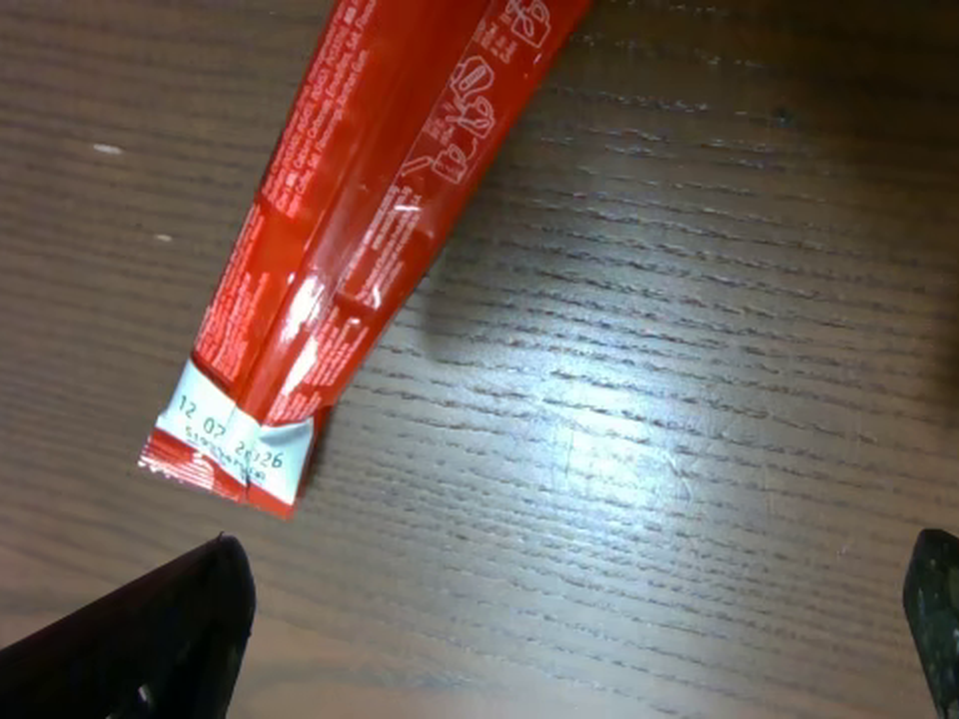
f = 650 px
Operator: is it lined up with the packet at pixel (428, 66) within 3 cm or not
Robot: Nope
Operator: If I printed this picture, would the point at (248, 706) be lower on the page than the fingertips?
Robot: Yep
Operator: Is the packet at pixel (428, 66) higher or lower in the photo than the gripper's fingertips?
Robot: Higher
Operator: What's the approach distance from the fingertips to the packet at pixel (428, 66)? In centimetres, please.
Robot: 2.8 cm
